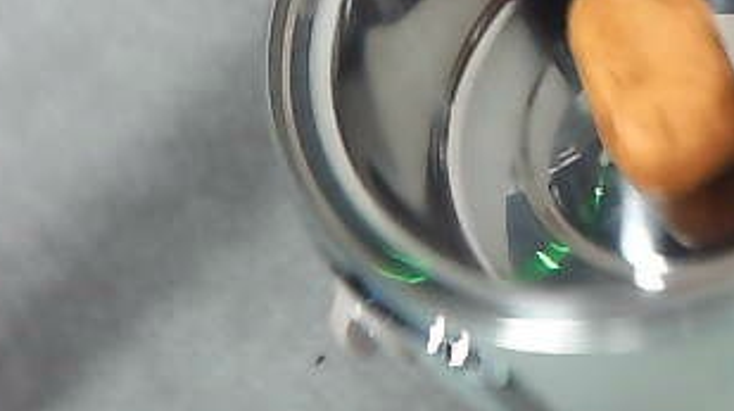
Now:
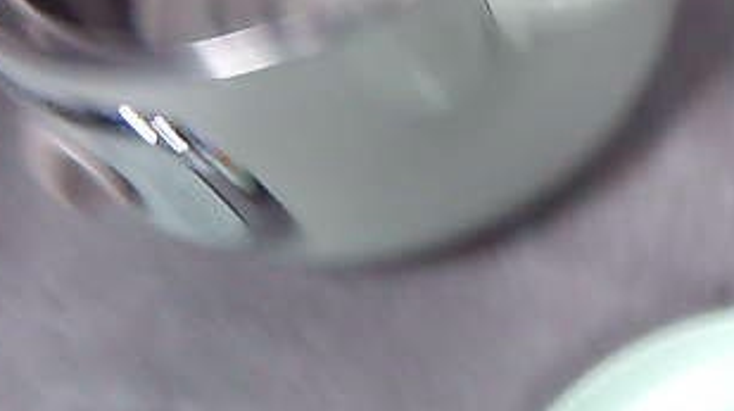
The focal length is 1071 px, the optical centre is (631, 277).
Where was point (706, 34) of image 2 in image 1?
out of view
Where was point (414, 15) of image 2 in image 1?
[733, 326]
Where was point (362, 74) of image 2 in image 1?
[665, 360]
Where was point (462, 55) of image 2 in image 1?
out of view
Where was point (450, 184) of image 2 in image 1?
out of view
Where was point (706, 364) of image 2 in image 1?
out of view
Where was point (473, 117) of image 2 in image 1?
out of view
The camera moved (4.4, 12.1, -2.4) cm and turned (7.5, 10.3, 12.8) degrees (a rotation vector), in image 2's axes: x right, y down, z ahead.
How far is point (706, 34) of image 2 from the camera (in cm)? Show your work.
Same point in image 1: out of view, so can't triangulate
Estimated depth ≈ 43.4 cm
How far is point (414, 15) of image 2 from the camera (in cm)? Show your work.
Same point in image 1: (733, 326)
Lens distortion: small
Corrected for the turn = (733, 326) rotated by (-7.5, -10.3, -12.8) degrees = (566, 464)
Shift in y = 464 - 15 = 449 px
Pixels from centre = 464 - 277 = 187 px
Depth = (focal length * move down - pixels from centre * move ahead) / shift = (1071 * 12.1 - 187 * (-2.4)) / 449 = (12959.1 - (-448.8)) / 449 = 13407.9 / 449 = 29.9 cm
